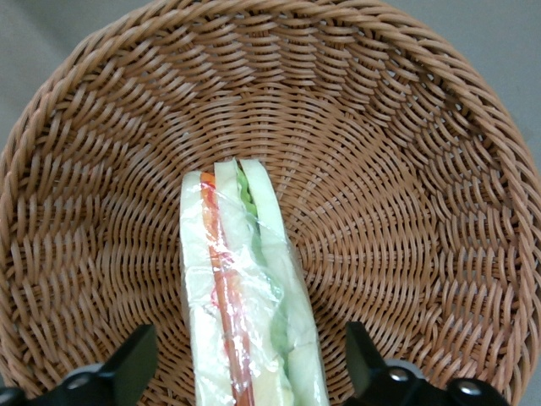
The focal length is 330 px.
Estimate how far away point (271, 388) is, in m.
0.111
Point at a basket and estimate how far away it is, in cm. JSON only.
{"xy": [406, 169], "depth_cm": 20.7}
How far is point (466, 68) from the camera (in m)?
0.160
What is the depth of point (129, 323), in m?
0.212
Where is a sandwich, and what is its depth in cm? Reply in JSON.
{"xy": [244, 279], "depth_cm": 13.7}
